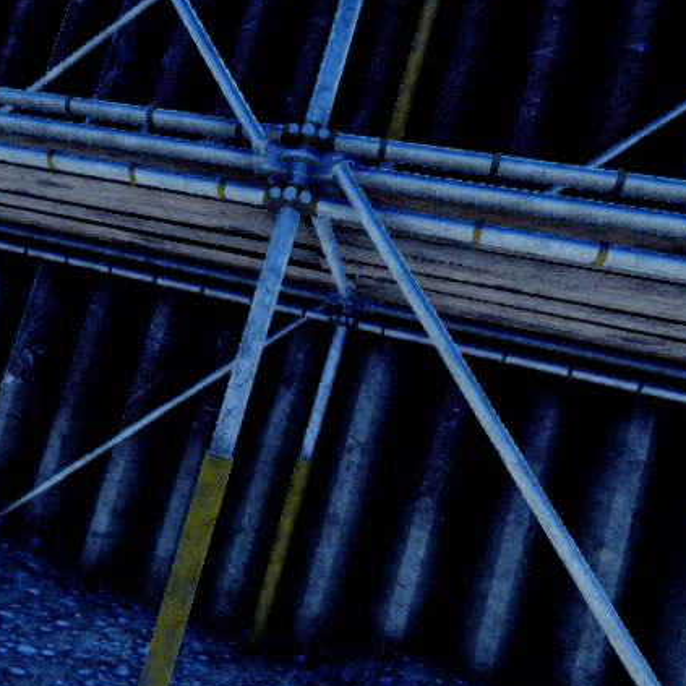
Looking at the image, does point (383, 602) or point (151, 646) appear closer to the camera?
point (151, 646)

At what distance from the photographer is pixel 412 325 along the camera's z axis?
338 centimetres

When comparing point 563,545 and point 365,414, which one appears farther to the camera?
point 365,414

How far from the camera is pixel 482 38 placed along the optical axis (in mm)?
3736

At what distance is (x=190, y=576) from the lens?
1.50 m

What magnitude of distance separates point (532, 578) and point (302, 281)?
2.23 meters

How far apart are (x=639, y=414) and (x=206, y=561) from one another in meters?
2.74

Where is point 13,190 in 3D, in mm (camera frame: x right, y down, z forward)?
(-1899, -866, 2915)

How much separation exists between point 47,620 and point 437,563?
2197 mm

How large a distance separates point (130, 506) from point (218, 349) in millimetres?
1225

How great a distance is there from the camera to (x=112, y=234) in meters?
3.15

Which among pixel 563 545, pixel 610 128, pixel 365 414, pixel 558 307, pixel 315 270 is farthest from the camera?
pixel 610 128

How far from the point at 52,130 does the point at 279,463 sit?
6.95 ft

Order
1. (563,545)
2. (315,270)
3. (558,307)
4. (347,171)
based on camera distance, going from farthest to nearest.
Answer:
1. (315,270)
2. (558,307)
3. (347,171)
4. (563,545)

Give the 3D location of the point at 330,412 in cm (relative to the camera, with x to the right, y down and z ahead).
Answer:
(-10, 47, 336)

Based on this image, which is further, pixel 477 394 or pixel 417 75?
pixel 417 75

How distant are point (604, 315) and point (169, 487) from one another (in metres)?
2.68

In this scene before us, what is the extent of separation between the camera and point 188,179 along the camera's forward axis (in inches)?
71.4

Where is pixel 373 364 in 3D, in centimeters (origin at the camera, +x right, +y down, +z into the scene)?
(18, 15, 326)

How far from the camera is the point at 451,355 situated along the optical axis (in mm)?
1529

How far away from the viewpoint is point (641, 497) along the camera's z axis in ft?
9.72

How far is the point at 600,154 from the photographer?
3.40 m

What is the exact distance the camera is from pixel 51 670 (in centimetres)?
207
